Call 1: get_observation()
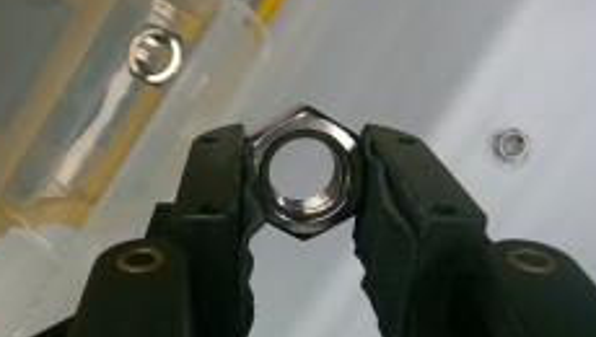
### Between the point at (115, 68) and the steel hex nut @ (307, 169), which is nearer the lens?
point at (115, 68)

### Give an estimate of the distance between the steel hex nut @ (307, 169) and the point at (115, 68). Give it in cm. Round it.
20

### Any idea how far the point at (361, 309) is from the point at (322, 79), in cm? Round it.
18

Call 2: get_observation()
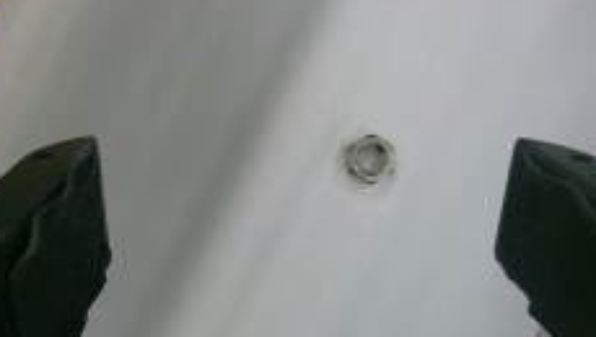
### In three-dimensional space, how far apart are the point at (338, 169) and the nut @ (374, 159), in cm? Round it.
2

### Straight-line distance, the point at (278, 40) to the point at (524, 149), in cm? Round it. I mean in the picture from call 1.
20

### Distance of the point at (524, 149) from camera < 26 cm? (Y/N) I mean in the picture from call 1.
N

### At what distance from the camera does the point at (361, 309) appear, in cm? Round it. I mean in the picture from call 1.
42

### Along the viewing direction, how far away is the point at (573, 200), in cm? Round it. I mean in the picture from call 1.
41

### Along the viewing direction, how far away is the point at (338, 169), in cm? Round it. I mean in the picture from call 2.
28

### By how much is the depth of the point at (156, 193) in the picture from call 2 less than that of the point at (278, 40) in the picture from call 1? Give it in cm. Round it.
16

